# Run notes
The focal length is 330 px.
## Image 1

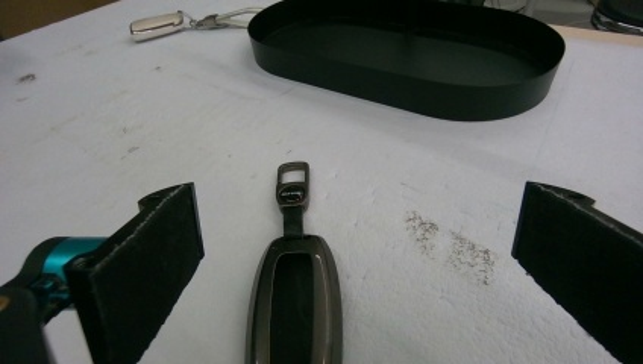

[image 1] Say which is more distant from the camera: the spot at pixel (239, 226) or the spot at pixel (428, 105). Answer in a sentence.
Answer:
Measured from the camera, the farther of the spot at pixel (239, 226) and the spot at pixel (428, 105) is the spot at pixel (428, 105).
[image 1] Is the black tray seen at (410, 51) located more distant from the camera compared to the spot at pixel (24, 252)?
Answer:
yes
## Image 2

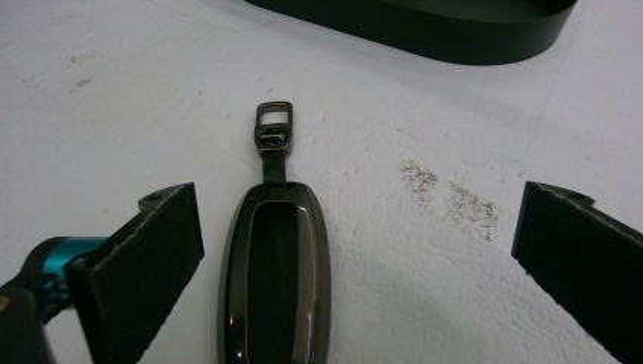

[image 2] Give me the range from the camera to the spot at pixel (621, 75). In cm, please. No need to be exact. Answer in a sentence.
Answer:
The photo places the spot at pixel (621, 75) at a depth of 21 cm.
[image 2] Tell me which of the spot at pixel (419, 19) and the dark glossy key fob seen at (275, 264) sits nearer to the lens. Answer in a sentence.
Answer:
Between the spot at pixel (419, 19) and the dark glossy key fob seen at (275, 264), the one closer to the camera is the dark glossy key fob seen at (275, 264).
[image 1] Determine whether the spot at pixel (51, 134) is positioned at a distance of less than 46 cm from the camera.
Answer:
yes
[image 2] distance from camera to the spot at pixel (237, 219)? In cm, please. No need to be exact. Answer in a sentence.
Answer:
Relative to the camera, the spot at pixel (237, 219) sits at a depth of 13 cm.
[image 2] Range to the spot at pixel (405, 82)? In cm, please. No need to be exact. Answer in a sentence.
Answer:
Judging by eye, the spot at pixel (405, 82) is 21 cm from the camera.
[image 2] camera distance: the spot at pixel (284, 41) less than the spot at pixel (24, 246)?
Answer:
no
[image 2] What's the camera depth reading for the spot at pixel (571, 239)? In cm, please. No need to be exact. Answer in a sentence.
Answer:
The distance between the lens and the spot at pixel (571, 239) is 7 cm.
